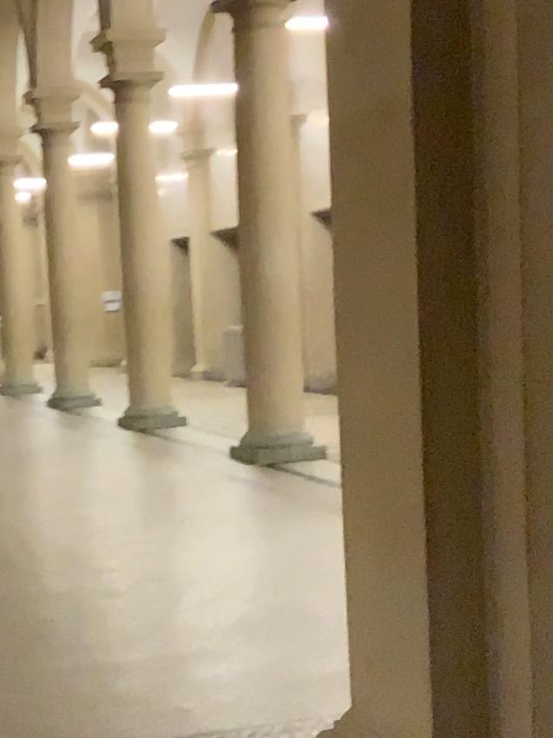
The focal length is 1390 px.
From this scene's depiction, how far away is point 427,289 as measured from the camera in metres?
3.85

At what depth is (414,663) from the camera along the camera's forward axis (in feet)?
12.7

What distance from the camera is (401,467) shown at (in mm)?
3951

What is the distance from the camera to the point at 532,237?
3.65 metres

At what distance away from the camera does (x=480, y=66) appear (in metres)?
3.75
